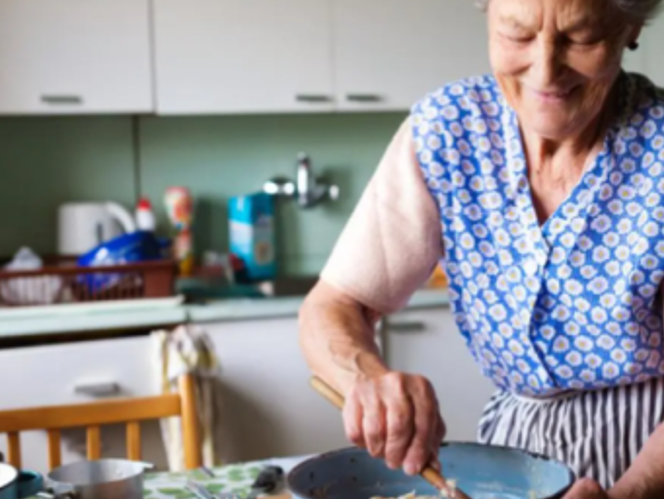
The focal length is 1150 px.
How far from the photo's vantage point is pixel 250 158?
3.48m

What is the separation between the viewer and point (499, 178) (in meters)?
1.32

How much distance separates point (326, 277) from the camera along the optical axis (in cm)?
137

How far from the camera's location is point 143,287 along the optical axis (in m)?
2.90

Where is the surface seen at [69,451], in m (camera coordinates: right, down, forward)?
(-0.60, 0.46, 2.71)

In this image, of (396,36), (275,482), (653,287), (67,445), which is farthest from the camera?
(396,36)

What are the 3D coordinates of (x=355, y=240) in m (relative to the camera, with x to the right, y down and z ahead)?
(0.03, -0.01, 1.36)

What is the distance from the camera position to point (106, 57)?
302cm

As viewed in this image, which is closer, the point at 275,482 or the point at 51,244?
the point at 275,482

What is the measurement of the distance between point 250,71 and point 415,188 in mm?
1857

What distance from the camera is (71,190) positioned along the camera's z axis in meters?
3.35

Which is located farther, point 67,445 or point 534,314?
point 67,445

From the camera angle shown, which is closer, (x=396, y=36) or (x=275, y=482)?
(x=275, y=482)

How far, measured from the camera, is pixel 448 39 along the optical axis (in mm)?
3286

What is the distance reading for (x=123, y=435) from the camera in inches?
109

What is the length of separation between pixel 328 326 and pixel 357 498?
0.66 feet

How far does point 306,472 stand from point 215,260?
7.67 feet

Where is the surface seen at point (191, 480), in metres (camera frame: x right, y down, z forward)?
(-0.19, 0.31, 1.58)

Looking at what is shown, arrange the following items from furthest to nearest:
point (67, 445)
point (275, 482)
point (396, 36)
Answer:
point (396, 36)
point (67, 445)
point (275, 482)

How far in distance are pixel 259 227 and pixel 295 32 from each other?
0.57m

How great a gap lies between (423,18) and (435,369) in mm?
996

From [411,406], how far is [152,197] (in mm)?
2442

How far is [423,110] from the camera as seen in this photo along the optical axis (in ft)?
4.47
